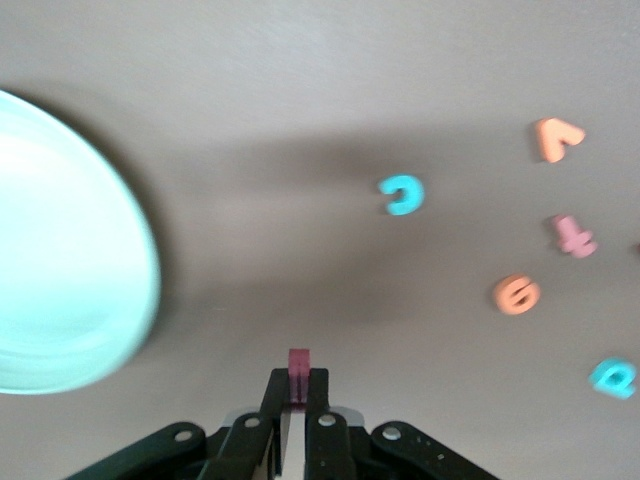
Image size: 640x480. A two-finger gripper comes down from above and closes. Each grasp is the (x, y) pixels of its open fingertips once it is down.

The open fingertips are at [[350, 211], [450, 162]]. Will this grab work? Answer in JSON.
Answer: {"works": true}

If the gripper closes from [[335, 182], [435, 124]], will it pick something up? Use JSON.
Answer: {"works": false, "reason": "misses"}

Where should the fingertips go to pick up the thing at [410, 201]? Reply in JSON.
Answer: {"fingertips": [[373, 218], [429, 167]]}

